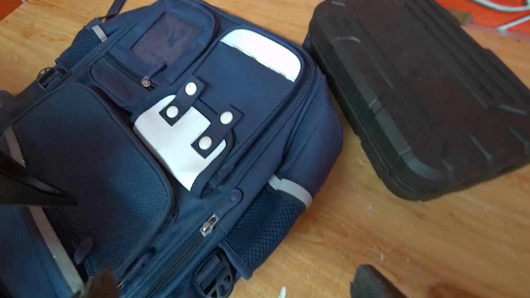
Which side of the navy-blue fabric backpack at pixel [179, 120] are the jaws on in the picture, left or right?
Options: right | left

right

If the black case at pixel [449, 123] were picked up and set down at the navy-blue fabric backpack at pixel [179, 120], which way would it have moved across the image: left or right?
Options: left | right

left

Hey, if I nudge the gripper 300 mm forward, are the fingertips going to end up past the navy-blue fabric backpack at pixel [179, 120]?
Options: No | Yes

Yes

